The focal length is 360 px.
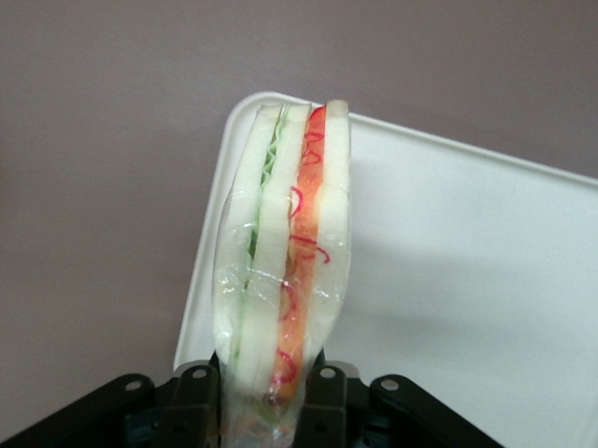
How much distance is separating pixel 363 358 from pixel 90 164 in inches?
11.11

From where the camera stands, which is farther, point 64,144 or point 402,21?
point 64,144

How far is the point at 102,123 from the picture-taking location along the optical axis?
0.958 feet

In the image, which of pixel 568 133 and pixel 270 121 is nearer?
pixel 270 121

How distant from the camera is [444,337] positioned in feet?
1.01

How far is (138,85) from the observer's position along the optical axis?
287 mm

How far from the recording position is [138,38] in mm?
281

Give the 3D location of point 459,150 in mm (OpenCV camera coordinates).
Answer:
(125, -62, 286)

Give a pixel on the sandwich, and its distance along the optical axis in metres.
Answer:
(283, 261), 0.141 metres

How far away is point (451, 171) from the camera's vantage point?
0.29 metres

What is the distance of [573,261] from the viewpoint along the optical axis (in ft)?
0.97

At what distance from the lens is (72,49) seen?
284mm

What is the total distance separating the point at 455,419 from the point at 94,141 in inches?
12.36

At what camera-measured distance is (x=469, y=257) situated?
0.30 metres

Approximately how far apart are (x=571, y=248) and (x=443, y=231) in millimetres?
107

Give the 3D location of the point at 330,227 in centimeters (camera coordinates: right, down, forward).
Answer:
(1.2, -0.1, 14.9)

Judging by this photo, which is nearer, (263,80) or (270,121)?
(270,121)

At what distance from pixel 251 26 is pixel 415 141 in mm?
155
